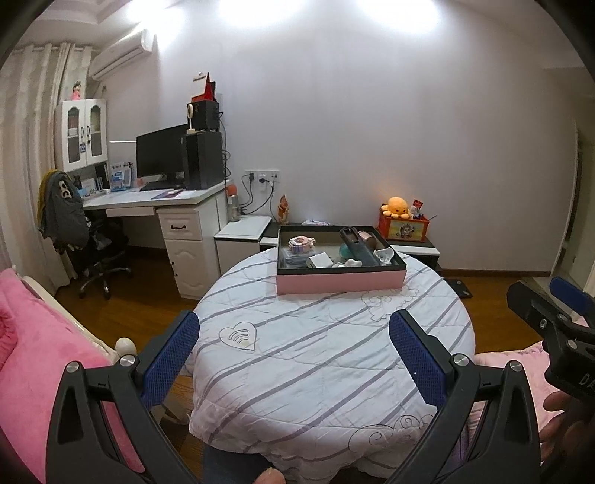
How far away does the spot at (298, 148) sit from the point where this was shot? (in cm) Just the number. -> 149.3
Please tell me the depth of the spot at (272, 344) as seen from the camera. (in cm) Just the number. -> 34.2
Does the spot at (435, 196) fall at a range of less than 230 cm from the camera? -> Yes.
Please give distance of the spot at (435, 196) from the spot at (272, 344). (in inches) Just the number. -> 66.6
